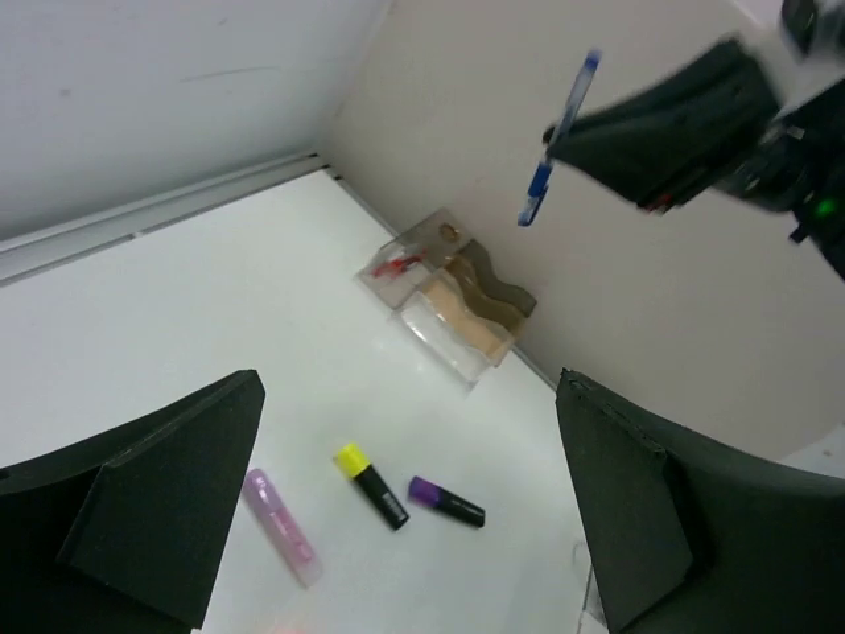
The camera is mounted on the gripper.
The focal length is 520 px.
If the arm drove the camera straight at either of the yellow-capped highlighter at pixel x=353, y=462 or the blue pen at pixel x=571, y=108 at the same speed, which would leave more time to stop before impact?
The yellow-capped highlighter

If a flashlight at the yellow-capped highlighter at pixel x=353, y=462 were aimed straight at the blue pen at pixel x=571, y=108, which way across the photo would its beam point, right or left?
Right

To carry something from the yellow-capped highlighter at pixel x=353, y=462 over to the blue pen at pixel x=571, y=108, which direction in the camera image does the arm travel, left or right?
Right

